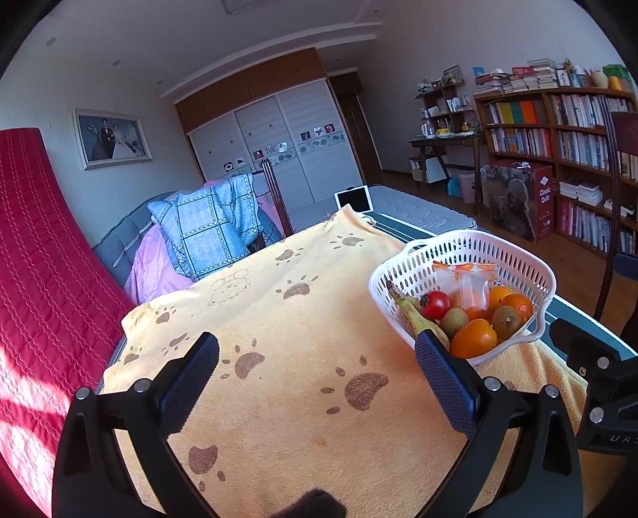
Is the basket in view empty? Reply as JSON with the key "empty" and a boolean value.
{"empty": false}
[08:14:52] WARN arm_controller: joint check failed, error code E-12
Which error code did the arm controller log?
Error code E-12
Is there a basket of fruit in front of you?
Yes, a white basket holding fruit is in front of you.
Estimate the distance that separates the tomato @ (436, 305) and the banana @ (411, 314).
6.3 centimetres
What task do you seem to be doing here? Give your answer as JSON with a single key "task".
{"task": "picking up or placing produce at the white basket"}
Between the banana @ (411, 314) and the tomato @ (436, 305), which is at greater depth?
the tomato
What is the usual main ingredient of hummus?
Chickpeas
